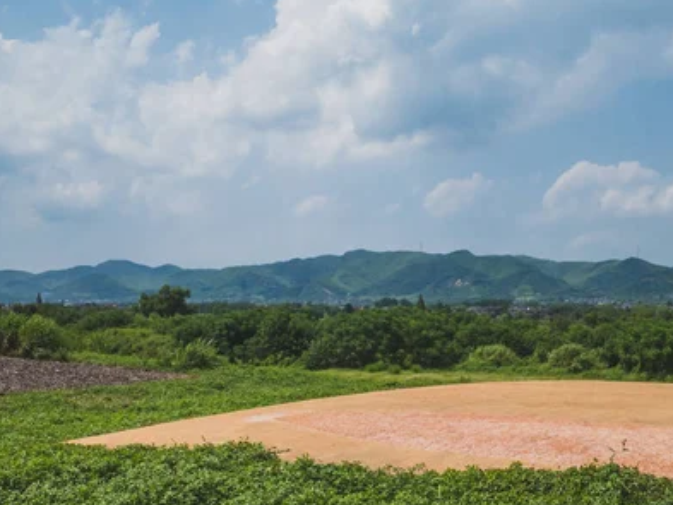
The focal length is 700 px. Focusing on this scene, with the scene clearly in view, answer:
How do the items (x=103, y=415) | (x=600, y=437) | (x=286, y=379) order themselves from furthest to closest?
(x=286, y=379) → (x=103, y=415) → (x=600, y=437)

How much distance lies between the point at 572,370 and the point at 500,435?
63.5 ft

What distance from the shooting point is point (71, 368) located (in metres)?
33.9

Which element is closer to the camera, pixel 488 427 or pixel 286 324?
pixel 488 427

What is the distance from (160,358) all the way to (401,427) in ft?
86.5

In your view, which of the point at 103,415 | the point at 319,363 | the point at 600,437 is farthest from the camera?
the point at 319,363

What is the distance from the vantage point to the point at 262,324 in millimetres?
43664

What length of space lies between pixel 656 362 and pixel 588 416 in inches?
638

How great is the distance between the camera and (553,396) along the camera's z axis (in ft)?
69.8

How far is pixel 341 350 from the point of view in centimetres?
3851

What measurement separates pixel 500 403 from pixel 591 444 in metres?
6.48

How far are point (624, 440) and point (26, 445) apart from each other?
12547mm

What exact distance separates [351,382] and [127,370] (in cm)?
1238

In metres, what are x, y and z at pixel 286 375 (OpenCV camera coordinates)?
(-2.25, 5.69, 32.40)

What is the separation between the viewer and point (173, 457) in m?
12.8

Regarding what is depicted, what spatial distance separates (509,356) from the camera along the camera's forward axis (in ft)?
122

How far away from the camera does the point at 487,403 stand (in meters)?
20.1

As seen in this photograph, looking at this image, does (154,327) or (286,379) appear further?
(154,327)

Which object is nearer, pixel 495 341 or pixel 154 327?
pixel 495 341

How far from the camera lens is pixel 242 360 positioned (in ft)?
139

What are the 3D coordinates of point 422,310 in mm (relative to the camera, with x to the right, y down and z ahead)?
(6148, 4189, 49545)

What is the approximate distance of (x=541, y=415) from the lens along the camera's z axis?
17293 mm

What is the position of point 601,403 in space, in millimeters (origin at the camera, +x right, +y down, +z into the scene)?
(7617, 4339, 19411)
